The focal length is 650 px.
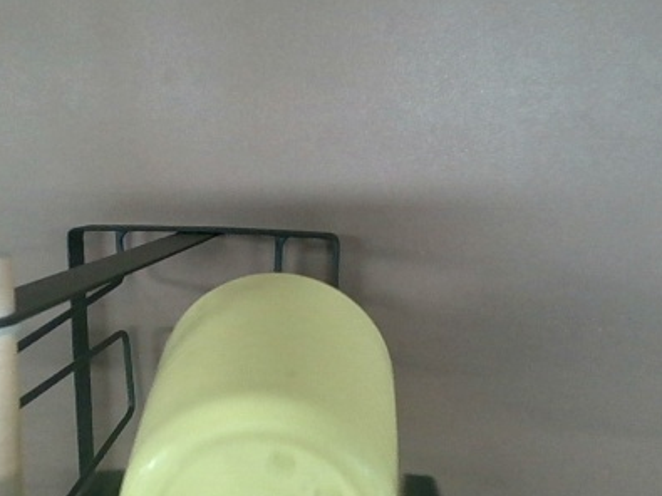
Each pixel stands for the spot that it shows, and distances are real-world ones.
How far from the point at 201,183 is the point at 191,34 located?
6.9cm

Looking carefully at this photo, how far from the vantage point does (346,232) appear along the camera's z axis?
304 millimetres

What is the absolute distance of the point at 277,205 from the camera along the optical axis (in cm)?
30.6

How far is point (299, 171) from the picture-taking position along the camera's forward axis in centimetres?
30.2

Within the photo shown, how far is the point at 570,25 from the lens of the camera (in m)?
0.28

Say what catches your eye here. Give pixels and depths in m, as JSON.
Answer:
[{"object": "yellow cup", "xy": [258, 466], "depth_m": 0.132}]

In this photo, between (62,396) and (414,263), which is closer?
(414,263)

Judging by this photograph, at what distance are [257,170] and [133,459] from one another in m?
0.19

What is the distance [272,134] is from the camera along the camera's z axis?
0.990 ft

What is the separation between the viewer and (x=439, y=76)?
0.950 ft

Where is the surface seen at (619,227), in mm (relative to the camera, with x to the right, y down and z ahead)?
(127, -9, 289)

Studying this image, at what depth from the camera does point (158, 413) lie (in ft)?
0.48

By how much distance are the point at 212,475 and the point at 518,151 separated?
0.21 meters

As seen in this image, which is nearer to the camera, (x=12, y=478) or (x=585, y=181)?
(x=12, y=478)

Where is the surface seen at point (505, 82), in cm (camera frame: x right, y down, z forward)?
(7.6, -7.2, 28.7)

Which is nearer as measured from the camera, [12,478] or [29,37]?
[12,478]

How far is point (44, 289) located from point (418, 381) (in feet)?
0.62

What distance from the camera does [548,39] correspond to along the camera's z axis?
11.12 inches
